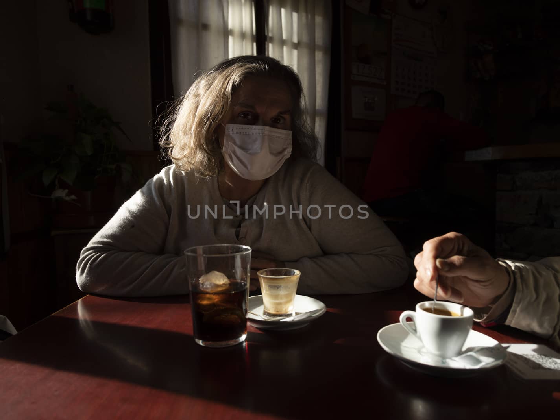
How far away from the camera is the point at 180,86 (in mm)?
2857

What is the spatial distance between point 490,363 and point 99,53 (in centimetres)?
283

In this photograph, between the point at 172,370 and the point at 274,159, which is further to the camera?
the point at 274,159

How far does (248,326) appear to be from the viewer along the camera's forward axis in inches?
29.9

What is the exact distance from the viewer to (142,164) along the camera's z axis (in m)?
2.75

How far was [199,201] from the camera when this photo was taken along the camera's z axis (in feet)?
4.28

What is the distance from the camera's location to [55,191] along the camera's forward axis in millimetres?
2228

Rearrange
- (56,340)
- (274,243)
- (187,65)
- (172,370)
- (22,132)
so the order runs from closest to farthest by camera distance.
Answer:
1. (172,370)
2. (56,340)
3. (274,243)
4. (22,132)
5. (187,65)

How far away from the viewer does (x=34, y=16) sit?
2.49 m

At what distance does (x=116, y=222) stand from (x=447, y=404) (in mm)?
982

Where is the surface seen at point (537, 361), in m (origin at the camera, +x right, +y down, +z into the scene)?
(0.38, 0.22, 0.60)

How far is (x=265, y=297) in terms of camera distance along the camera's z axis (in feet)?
2.58

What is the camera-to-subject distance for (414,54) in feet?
13.4

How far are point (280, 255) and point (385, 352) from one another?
637 millimetres

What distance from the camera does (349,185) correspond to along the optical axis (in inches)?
146

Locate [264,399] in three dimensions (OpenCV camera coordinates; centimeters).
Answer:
(-2, 23, 49)

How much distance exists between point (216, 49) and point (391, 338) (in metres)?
2.78

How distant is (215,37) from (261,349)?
2.79 meters

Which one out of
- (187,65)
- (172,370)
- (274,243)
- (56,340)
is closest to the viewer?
(172,370)

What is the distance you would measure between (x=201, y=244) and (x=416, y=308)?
2.47 ft

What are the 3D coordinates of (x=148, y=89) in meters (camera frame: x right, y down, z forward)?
(-0.91, -0.83, 2.76)

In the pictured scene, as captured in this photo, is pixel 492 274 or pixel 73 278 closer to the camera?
pixel 492 274

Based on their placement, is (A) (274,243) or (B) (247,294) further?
(A) (274,243)
